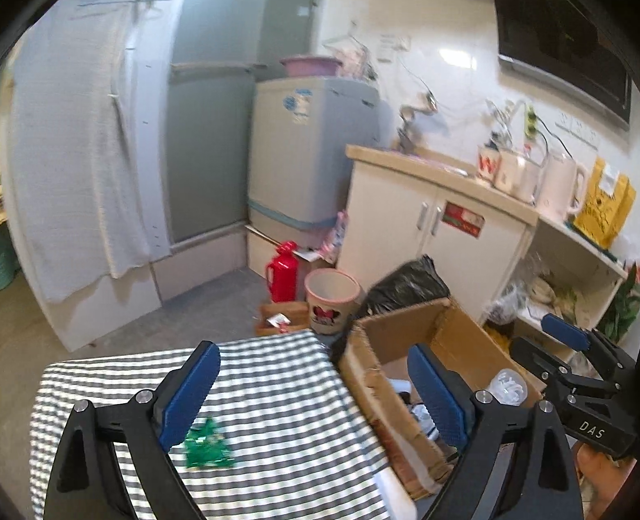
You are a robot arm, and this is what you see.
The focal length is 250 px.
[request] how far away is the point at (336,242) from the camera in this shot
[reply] 44.7 inches
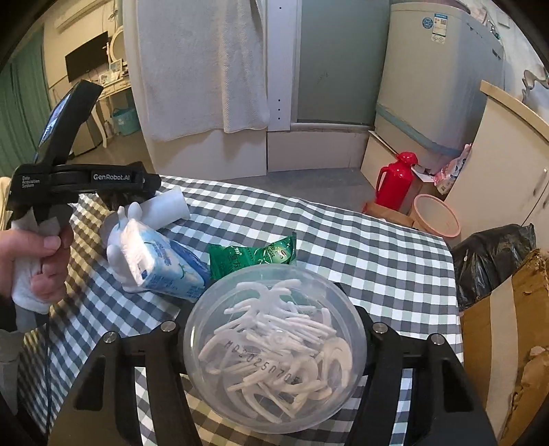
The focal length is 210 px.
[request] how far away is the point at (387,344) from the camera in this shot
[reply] 2.6 inches
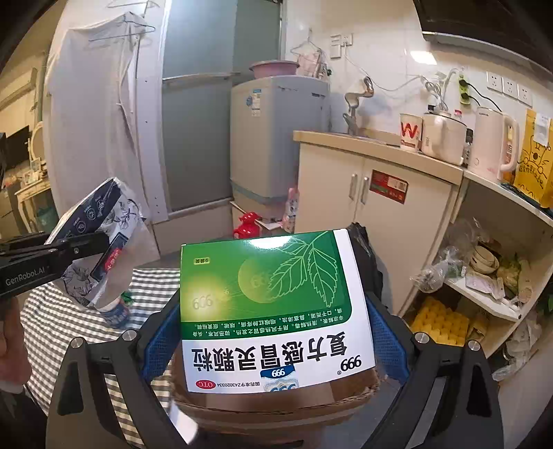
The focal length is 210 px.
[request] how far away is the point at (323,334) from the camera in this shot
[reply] 3.5 inches
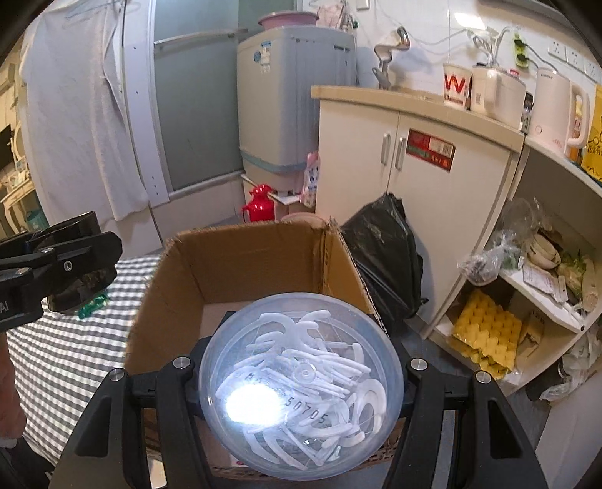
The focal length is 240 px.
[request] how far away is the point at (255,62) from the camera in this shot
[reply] 31.5 inches
